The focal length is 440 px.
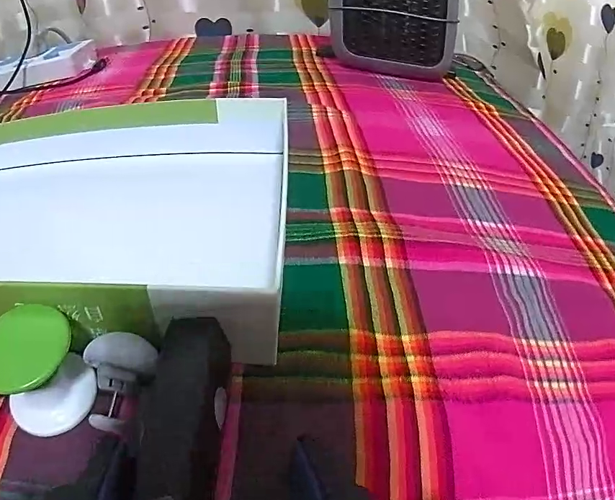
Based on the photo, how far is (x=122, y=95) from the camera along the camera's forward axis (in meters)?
0.338

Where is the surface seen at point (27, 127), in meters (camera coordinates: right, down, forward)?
(-0.166, -0.084, 0.228)

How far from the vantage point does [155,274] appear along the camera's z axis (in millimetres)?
171

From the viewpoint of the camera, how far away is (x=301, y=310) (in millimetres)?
162

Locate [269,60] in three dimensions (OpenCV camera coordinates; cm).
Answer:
(-2.8, -19.1, 41.6)

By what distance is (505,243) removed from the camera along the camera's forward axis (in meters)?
0.207

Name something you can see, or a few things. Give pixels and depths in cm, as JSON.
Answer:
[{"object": "black bar", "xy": [183, 421], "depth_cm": 10.0}, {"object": "green box", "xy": [36, 302], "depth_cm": 12.1}]

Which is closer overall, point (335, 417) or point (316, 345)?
point (335, 417)

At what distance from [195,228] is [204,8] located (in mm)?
434

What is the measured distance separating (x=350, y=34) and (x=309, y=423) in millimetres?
355

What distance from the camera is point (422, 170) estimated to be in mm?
253

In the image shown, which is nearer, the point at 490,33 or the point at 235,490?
the point at 235,490

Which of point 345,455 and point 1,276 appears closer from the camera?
point 345,455

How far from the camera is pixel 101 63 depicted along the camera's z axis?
0.410 meters

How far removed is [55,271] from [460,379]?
16.9 centimetres

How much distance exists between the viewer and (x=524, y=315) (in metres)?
0.171

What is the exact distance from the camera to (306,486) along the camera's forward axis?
9.6 cm

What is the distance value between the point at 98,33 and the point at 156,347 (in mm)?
540
